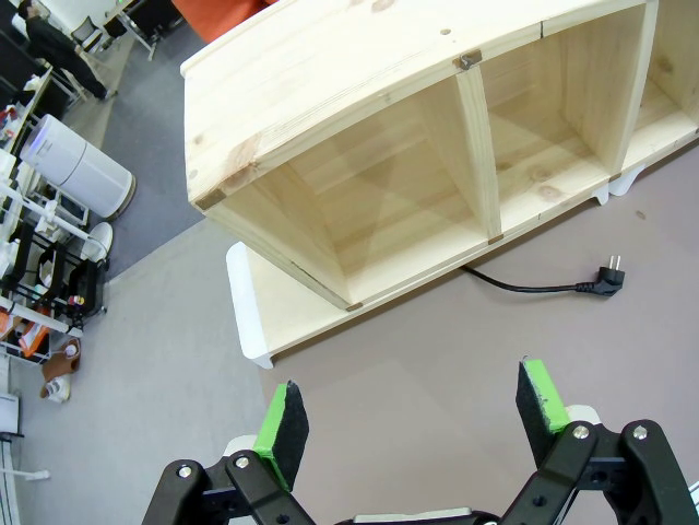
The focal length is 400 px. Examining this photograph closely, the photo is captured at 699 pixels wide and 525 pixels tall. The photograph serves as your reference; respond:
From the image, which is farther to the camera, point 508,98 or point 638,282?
point 508,98

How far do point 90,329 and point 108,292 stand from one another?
0.848 ft

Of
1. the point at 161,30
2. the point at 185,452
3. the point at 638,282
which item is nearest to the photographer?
the point at 638,282

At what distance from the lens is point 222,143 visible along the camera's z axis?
260 mm

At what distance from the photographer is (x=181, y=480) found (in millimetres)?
81

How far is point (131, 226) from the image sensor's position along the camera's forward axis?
6.933 ft

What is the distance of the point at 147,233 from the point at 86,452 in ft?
4.210

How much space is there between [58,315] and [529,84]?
2.674 m

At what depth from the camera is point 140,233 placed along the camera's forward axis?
2.048 m

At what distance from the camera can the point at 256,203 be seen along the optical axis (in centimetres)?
33.2

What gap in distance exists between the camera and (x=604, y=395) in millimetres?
386

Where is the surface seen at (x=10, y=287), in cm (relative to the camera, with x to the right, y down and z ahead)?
(-184.1, 10.2, 157.4)

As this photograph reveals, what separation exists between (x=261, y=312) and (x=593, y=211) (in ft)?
1.597

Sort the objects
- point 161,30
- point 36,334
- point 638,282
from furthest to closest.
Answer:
point 161,30 > point 36,334 > point 638,282

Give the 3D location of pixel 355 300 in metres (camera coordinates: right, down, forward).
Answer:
(0.007, 0.039, 0.482)

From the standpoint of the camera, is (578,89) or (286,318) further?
(286,318)

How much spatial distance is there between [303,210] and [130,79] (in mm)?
3849

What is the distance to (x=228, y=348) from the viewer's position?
4.987 ft

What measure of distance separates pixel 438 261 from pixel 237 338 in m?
1.228

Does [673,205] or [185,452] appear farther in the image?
[185,452]

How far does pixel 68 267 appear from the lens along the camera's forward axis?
2.104 meters

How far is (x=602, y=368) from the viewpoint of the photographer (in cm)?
39.9

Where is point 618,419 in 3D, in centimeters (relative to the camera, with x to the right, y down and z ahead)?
(31.9, 17.9, 36.8)
